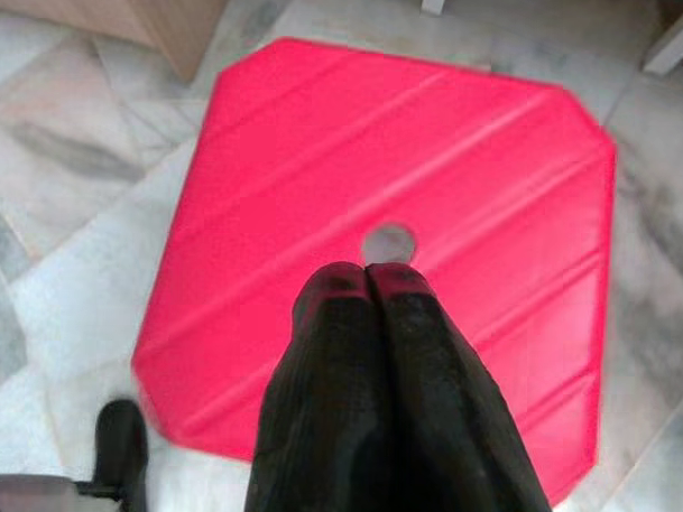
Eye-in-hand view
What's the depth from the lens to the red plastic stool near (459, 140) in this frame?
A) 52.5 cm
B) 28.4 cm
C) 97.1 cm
B
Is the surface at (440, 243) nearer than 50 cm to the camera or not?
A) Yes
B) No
A
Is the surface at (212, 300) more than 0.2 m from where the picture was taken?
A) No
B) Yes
B
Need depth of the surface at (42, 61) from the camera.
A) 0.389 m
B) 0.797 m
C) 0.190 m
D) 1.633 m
B
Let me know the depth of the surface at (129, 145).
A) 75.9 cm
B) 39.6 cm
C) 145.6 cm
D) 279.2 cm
A
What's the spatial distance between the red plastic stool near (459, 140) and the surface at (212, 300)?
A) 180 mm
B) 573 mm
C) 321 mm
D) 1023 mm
A
